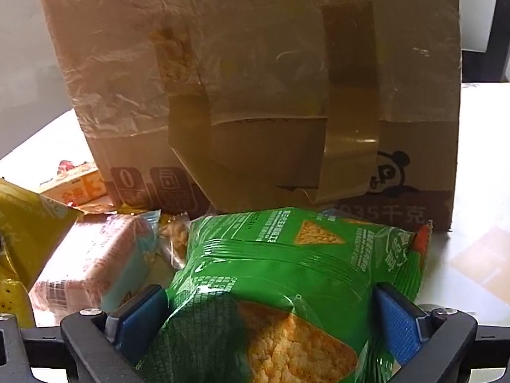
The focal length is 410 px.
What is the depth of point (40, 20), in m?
1.011
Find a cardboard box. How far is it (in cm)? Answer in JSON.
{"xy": [271, 53], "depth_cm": 22.8}
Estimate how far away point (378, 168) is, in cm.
25.3
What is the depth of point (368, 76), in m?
0.219
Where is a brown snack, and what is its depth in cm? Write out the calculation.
Position in the image: (295, 359)
Edges: (247, 354), (343, 342)
Size in the image = √((343 − 247)² + (354 − 342)²) = 97 px
Actual size ≈ 2.5 cm
Depth = focal length × actual size / size in the image = 410 × 2.5 / 97 = 10.6 cm
